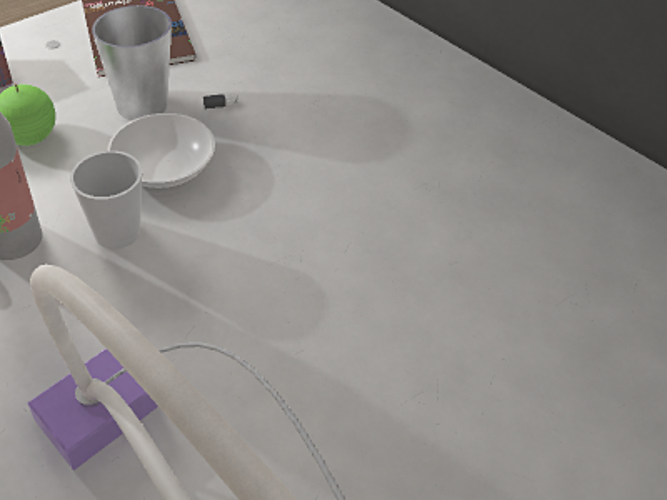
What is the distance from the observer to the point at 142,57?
0.76m

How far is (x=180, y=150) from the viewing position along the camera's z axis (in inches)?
31.34

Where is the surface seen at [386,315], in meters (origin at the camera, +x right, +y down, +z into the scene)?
(0.043, 0.060, 0.672)

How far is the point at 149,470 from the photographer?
0.41m

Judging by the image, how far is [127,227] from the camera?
2.216 feet

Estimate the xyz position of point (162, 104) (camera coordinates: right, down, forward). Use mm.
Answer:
(-205, -175, 835)

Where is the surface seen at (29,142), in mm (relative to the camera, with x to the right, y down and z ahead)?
(-345, -122, 766)

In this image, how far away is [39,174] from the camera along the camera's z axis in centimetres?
75.7

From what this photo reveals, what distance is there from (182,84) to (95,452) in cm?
50.7

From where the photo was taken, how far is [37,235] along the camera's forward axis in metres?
0.68

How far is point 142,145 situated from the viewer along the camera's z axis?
79.1cm

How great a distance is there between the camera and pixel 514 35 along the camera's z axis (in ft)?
3.08

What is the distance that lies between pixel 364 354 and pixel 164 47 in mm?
403

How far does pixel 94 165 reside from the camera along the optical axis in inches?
26.52
